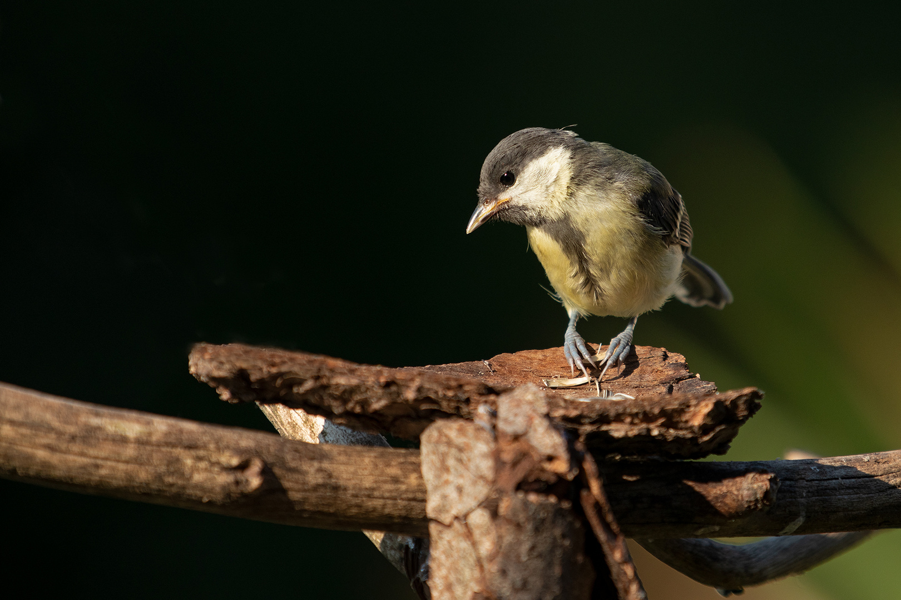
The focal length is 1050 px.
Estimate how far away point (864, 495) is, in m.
0.290
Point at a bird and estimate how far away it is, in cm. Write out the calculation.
Location: (595, 231)
Edge pixels: (502, 139), (722, 306)
Size in pixels = √((722 − 502)² + (306 − 139)²) = 276 px
Physical size ≈ 10.3 cm
Depth = focal length × physical size ÷ size in pixels = 1050 × 10.3 ÷ 276 = 39.2 cm
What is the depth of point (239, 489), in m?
0.245
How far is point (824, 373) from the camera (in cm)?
47.2
